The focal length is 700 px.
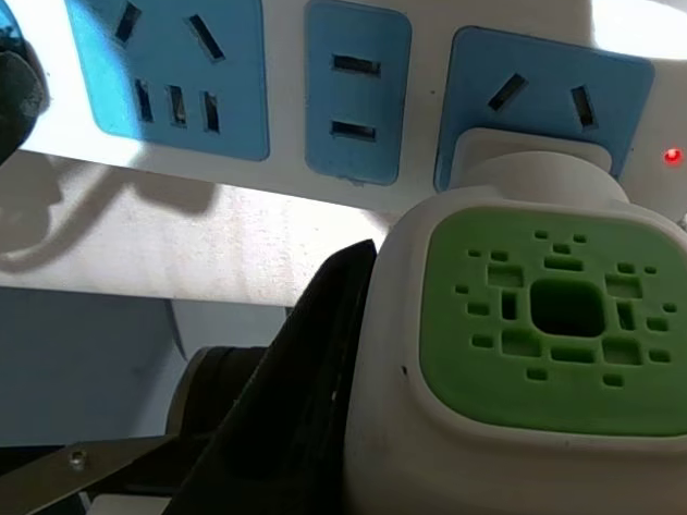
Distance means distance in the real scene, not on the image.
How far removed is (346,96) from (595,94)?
4.8cm

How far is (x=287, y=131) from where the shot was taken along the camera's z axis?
0.489ft

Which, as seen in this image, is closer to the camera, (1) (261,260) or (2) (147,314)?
(1) (261,260)

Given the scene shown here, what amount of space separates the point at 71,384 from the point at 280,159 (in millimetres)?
1072

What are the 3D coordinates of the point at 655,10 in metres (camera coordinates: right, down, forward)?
(0.054, -0.044, 0.118)

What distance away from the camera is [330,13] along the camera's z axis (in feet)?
0.437

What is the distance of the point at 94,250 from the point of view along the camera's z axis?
0.216 m

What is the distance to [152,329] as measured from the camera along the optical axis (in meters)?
1.196

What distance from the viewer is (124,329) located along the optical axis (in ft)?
3.948

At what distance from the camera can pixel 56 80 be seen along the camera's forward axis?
0.524 ft

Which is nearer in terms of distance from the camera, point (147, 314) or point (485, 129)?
point (485, 129)

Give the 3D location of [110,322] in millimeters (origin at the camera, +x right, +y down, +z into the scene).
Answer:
(-373, 109, 1220)

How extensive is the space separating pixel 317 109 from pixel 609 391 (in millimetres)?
90

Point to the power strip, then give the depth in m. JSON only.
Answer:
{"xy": [381, 43], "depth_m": 0.133}

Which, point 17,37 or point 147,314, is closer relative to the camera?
point 17,37

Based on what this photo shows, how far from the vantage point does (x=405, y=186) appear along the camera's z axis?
5.83 inches

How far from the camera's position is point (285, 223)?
0.196m

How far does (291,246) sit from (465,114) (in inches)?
3.11
